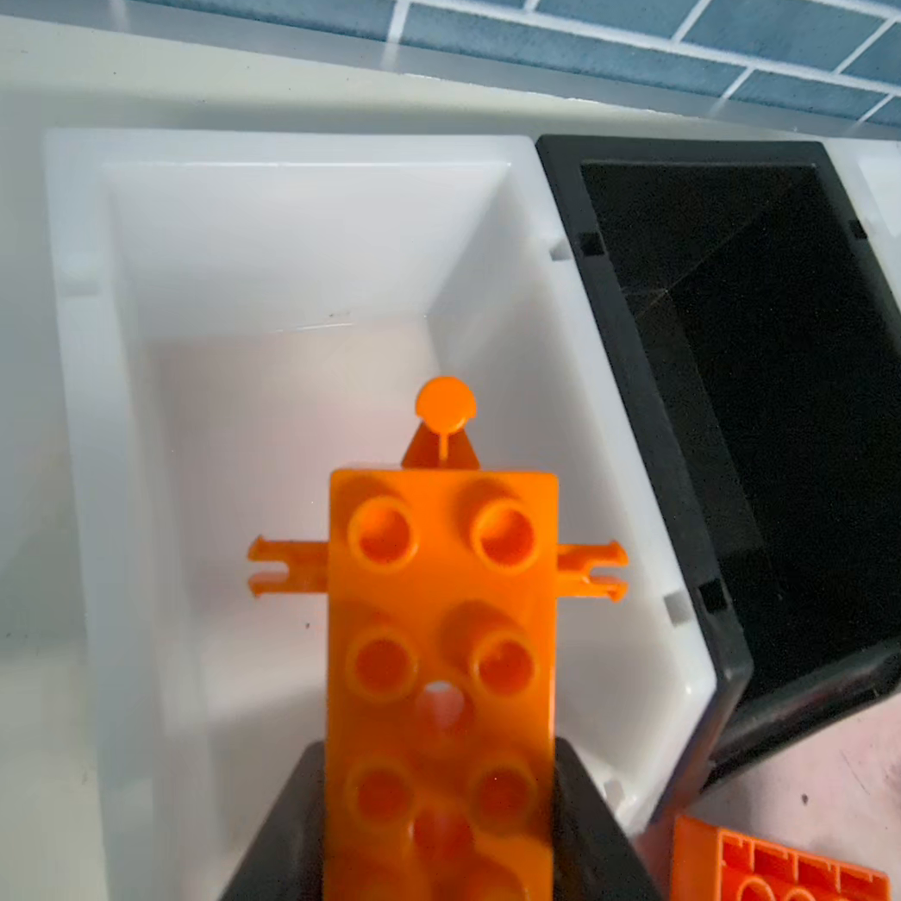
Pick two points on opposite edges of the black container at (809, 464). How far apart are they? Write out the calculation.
Real span: about 18.5 cm
Edges: (718, 142), (872, 701)
Apparent span = sqrt((872 - 718)^2 + (701 - 142)^2) = 580 px
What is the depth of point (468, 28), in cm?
29.2
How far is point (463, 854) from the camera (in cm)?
7.5
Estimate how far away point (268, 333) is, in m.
0.203
